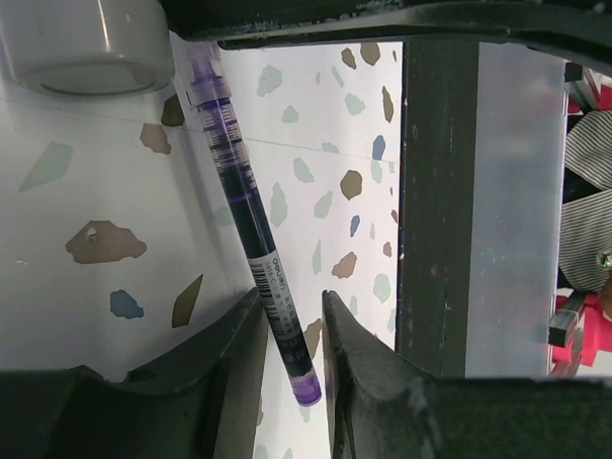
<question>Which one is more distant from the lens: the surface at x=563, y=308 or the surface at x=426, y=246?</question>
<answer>the surface at x=563, y=308</answer>
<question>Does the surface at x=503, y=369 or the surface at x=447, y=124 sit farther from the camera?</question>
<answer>the surface at x=503, y=369</answer>
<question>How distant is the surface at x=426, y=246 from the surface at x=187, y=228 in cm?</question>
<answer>about 17.8 cm</answer>
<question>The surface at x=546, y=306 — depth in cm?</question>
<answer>about 61.5 cm</answer>
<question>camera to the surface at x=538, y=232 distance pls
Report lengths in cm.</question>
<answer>about 52.4 cm</answer>
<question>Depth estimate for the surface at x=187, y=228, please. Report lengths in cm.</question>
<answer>about 12.9 cm</answer>
